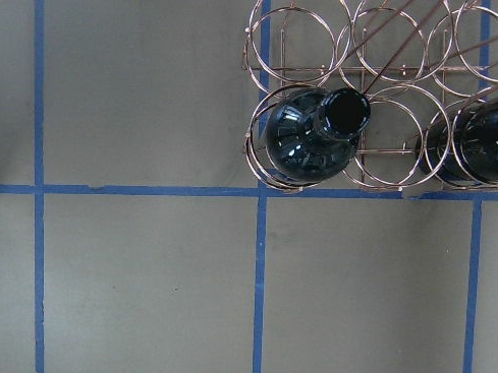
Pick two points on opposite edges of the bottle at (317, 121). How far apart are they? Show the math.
Actual size ~ 6.9 cm
Endpoints: (317, 88), (317, 182)
Apparent size = 182 - 88 = 94 px
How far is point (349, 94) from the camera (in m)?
0.260
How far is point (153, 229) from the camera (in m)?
0.520
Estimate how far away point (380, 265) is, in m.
0.524
